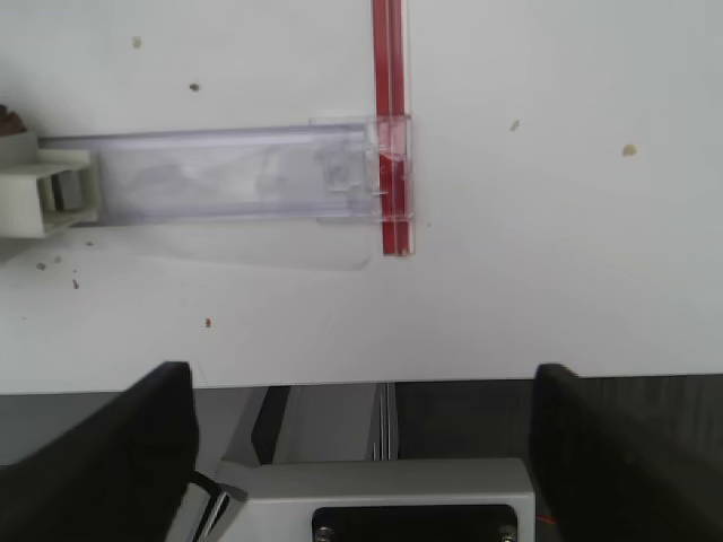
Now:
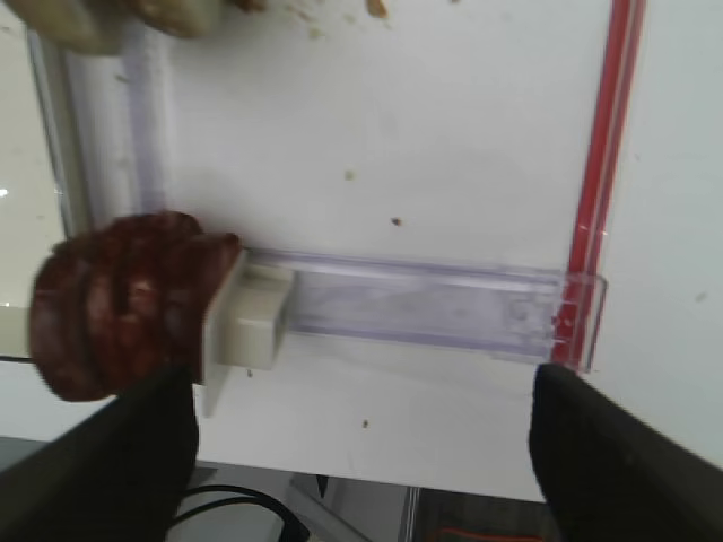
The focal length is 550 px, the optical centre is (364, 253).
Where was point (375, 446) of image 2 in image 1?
[226, 347]
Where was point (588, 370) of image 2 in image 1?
[415, 223]
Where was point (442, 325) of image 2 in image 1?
[263, 195]
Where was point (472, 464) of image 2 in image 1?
[329, 349]
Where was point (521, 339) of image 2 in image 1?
[345, 197]
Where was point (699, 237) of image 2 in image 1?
[492, 55]
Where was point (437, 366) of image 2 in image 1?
[269, 243]
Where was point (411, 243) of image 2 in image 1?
[211, 106]
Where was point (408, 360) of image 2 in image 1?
[238, 242]
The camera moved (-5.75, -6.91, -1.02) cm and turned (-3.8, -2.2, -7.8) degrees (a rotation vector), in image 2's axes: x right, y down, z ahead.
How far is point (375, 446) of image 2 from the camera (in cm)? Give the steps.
Match in image 1: (226, 347)
Lens distortion: small
Without the rotation = (226, 347) rotated by (3.8, 2.2, 7.8) degrees = (240, 291)
Disparity in y = 291 - 446 = -155 px
Pixels from centre = 291 - 253 = 38 px
Depth = (focal length * move down - pixels from centre * move ahead) / disparity = (550 * (-6.91) - 38 * (-1.02)) / (-155) = (-3800.5 - (-38.76)) / (-155) = -3761.74 / (-155) = 24.3 cm
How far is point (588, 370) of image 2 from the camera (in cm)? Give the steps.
Match in image 1: (415, 223)
Lens distortion: small
Without the rotation = (415, 223) rotated by (3.8, 2.2, 7.8) degrees = (443, 195)
Disparity in y = 195 - 370 = -175 px
Pixels from centre = 195 - 253 = -58 px
Depth = (focal length * move down - pixels from centre * move ahead) / disparity = (550 * (-6.91) - (-58) * (-1.02)) / (-175) = (-3800.5 - 59.16) / (-175) = -3859.66 / (-175) = 22.1 cm
